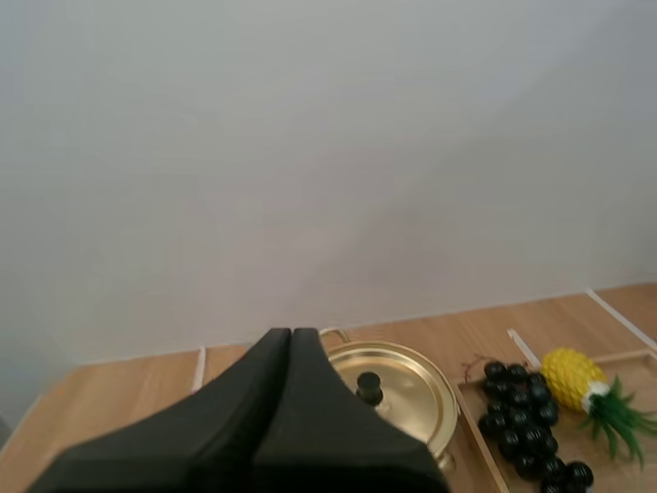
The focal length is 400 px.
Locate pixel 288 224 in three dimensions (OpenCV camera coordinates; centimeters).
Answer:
(-6.2, -2.8, 52.7)

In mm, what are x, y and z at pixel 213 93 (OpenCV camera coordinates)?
(-138, -170, 447)

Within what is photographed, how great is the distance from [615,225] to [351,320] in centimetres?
40.7

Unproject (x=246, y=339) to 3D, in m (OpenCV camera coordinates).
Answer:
(-0.134, 0.141, 0.600)

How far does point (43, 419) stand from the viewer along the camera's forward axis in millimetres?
540

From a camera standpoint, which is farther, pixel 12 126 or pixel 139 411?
pixel 139 411

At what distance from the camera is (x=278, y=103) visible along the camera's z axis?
459 millimetres

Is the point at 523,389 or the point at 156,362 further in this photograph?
the point at 156,362

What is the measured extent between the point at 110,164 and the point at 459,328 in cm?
52.3

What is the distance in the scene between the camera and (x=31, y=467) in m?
0.470

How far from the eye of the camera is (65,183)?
1.549 ft

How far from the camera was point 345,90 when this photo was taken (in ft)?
1.510

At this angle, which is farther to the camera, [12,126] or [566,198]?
[566,198]

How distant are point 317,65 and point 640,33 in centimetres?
37.9

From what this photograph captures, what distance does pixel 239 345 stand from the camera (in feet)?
1.988

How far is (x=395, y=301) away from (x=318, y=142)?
259mm

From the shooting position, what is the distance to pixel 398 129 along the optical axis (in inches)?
19.16

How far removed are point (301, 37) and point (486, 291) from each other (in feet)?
1.408

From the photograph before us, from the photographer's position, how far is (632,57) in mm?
473

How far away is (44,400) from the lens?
576mm

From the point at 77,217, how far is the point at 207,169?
176 millimetres
